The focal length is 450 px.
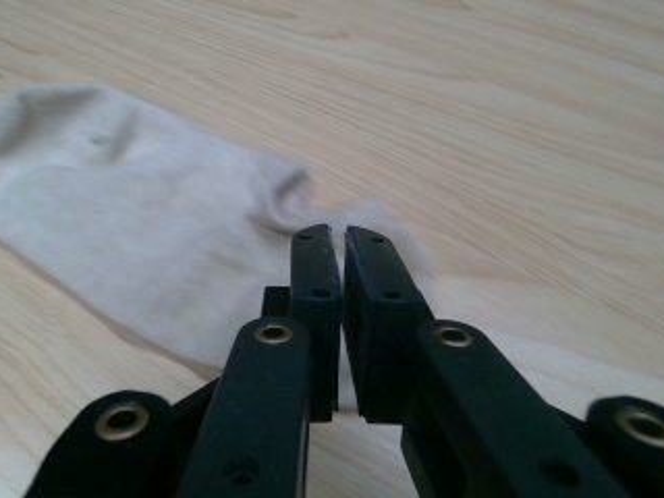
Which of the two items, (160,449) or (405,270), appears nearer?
(160,449)

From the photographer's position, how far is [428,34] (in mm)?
237

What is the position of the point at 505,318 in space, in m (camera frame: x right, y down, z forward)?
(0.056, 0.023, 0.151)

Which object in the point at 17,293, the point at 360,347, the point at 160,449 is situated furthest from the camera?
the point at 17,293

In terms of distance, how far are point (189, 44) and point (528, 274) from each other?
18.4 centimetres

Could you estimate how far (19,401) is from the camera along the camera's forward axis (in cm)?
12.1

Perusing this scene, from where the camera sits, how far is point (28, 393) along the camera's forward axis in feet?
0.401

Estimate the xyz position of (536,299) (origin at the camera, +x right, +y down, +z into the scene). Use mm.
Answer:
(68, 17, 156)

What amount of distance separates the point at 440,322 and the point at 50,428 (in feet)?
0.364

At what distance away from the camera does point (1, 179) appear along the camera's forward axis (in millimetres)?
162

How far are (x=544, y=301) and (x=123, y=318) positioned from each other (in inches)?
5.43

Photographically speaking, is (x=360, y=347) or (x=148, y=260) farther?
(x=148, y=260)

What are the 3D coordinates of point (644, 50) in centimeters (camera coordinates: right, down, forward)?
(16.2, -10.3, 24.6)

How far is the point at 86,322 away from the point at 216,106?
0.349 ft

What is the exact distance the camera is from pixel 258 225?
0.160 m

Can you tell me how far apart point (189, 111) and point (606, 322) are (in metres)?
0.177

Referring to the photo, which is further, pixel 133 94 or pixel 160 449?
pixel 133 94

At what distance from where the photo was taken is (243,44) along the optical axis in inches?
8.65

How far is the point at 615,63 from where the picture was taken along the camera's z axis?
23.7cm

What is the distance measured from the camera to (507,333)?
148 millimetres

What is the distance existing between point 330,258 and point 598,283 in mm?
118

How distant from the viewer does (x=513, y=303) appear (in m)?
0.154

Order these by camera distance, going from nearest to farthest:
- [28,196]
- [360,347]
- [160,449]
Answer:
[160,449]
[360,347]
[28,196]
